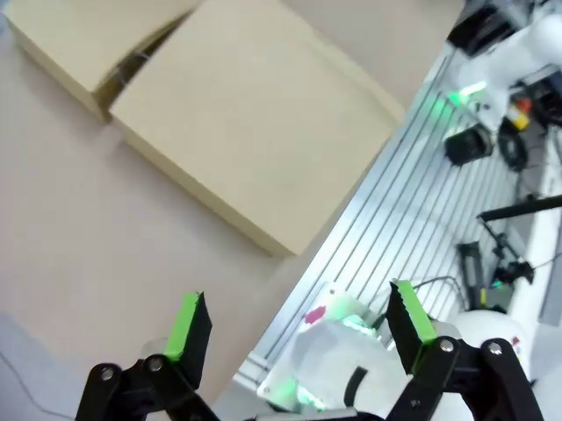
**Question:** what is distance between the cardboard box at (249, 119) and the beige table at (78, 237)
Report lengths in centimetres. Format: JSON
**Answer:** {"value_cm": 25.2}

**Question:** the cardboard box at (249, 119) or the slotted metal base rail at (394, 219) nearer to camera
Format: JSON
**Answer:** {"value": "cardboard box"}

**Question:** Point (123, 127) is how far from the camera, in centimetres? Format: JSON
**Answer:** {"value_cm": 29.9}

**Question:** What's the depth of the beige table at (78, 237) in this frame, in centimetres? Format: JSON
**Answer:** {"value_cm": 33.9}

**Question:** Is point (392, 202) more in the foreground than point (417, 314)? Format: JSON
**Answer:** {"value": false}

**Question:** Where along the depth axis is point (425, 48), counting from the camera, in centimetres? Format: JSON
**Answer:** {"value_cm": 55.1}

